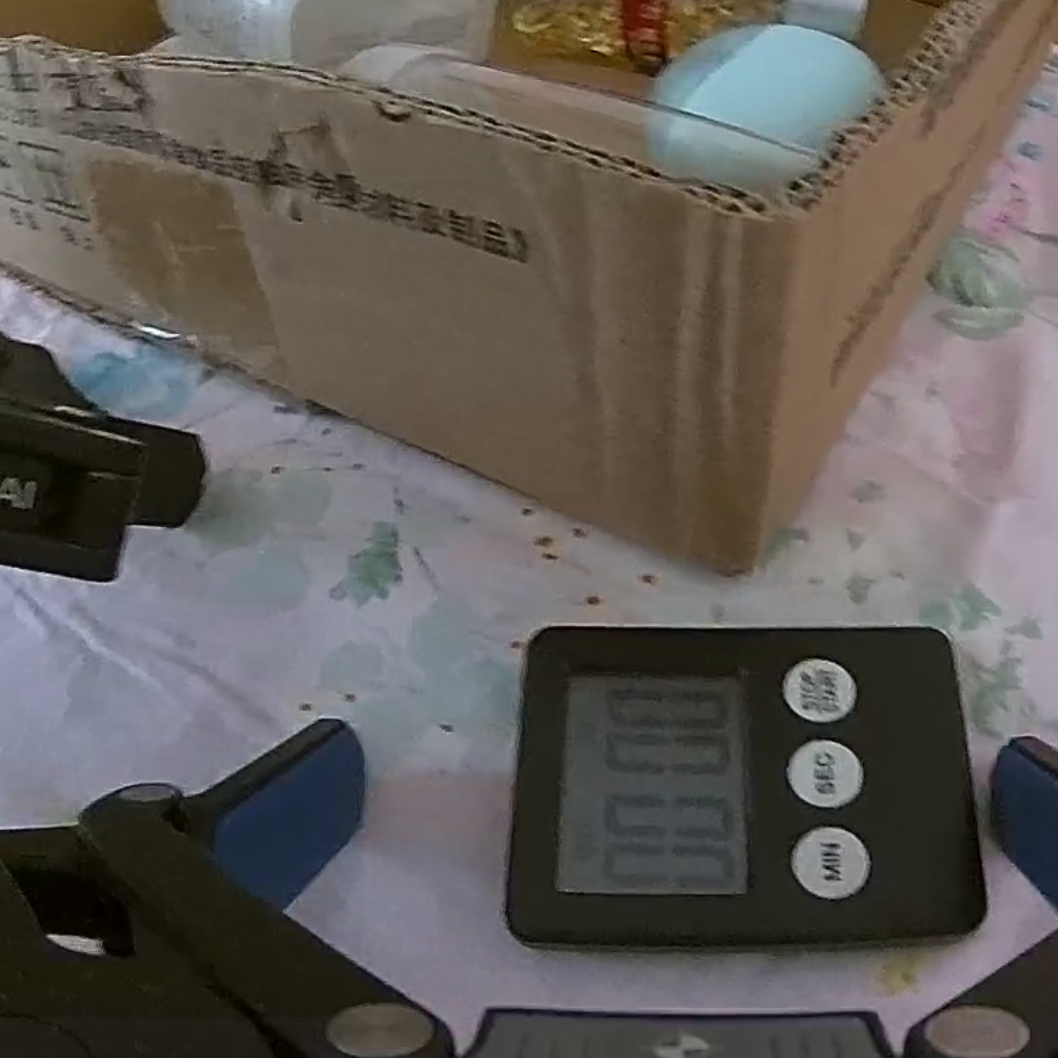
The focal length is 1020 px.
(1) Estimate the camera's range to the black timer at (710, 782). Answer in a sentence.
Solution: The distance from the camera to the black timer at (710, 782) is 14.3 centimetres.
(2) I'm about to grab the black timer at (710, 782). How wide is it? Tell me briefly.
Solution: In reality, the black timer at (710, 782) is 6.7 centimetres wide.
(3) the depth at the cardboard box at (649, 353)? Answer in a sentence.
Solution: The cardboard box at (649, 353) is at a depth of 13.4 centimetres.
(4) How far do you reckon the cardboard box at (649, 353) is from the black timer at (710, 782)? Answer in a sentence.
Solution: The straight-line distance between the cardboard box at (649, 353) and the black timer at (710, 782) is 6.2 centimetres.
